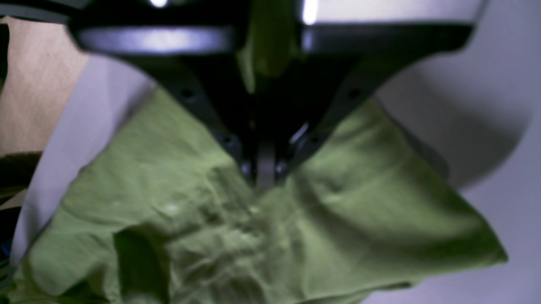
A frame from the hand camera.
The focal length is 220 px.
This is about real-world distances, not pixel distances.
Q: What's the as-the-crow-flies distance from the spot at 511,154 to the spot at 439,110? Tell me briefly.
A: Approximately 1.4 inches.
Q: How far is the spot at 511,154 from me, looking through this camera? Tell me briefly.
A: The camera is 3.8 inches from the spot at 511,154.
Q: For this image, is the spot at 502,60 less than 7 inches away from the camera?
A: yes
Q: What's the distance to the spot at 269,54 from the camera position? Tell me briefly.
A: Depth: 4.3 inches.
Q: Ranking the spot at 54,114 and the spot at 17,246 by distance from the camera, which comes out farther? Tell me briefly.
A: The spot at 54,114 is the farther one.
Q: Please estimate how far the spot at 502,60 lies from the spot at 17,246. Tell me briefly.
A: Roughly 14.3 inches in a straight line.
